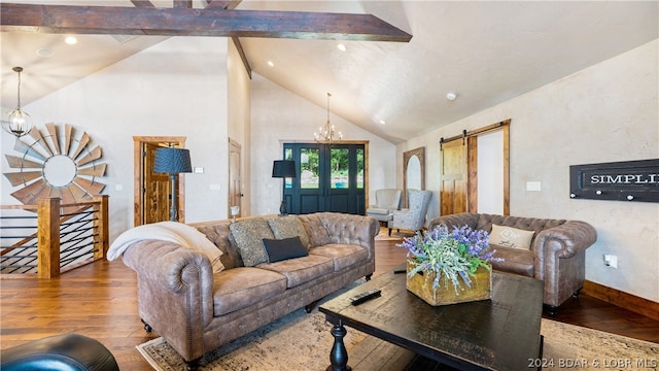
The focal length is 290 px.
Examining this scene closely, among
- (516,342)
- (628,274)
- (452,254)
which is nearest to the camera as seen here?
(516,342)

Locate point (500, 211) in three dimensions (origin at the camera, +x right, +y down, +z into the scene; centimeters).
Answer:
(312, 48, 534)

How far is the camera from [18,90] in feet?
15.4

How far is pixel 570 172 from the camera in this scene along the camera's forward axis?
3.14 m

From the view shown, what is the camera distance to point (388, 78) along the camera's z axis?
4621 millimetres

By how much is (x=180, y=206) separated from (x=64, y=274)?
1836 mm

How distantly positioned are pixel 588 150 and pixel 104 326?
4741mm

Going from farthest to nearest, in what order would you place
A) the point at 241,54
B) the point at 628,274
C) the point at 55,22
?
1. the point at 241,54
2. the point at 55,22
3. the point at 628,274

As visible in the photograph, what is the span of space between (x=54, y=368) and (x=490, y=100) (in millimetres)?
4853

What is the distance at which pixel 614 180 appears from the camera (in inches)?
107

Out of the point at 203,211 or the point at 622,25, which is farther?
the point at 203,211

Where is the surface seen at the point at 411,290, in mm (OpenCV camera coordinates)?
(521, 665, 1867)

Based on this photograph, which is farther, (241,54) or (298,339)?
(241,54)

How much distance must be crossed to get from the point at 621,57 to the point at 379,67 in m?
2.67

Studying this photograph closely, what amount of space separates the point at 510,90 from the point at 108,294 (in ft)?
17.2

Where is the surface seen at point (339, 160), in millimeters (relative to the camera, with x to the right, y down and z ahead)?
(280, -722, 8398)

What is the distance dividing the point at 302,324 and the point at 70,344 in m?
1.66

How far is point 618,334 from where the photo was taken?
87.7 inches

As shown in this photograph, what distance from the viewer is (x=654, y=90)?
246cm

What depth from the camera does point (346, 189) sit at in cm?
843

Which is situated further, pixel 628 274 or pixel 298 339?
pixel 628 274

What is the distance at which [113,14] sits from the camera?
3246 mm

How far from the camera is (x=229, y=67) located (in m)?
5.49
